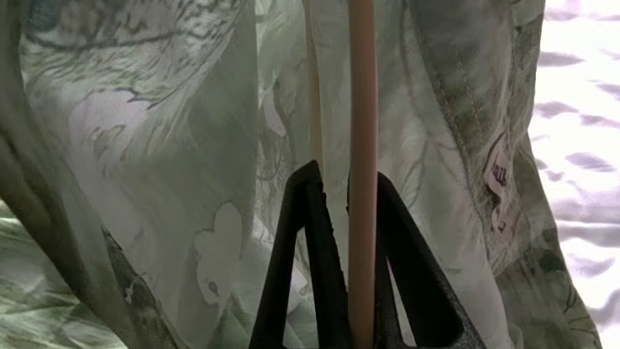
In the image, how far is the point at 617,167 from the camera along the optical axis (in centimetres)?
43.2

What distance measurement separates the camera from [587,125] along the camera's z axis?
1.495 ft

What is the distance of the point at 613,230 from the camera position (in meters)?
0.401

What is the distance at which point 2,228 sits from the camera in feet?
1.112

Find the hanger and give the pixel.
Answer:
(360, 148)

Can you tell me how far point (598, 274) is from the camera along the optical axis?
14.85 inches
